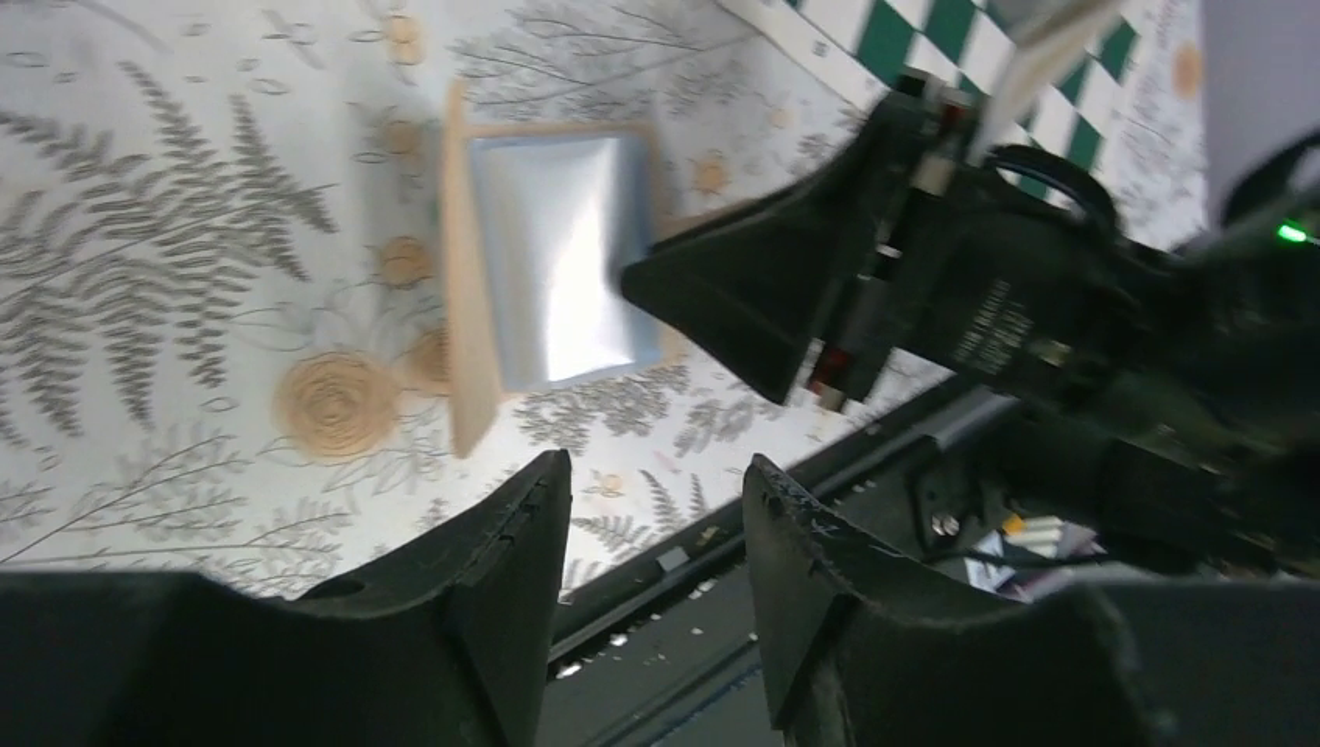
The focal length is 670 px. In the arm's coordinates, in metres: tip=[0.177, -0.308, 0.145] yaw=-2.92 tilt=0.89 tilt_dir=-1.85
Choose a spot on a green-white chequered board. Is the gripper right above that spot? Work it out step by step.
Green-white chequered board: at (855, 39)
Spot straight below the gripper: (487, 393)
Offset right in the image ≈ 0.189 m
Offset up in the image ≈ 0.166 m
Image right, in the arm's axes = (cos(yaw), sin(yaw)) = (cos(-2.92), sin(-2.92)) = (-0.976, -0.220)
Image up, in the arm's axes = (-sin(yaw), cos(yaw)) = (0.220, -0.976)
Move = offset right · image right + offset up · image up = 0.189 · (-0.976, -0.220) + 0.166 · (0.220, -0.976) = (-0.148, -0.204) m
Goal = tip + move = (0.177, -0.308) + (-0.148, -0.204) = (0.029, -0.512) m
Distance to move = √((-0.148)² + (-0.204)²) = 0.252 m
Lined up (within 0.02 m)? 0.252 ≥ 0.02, so no
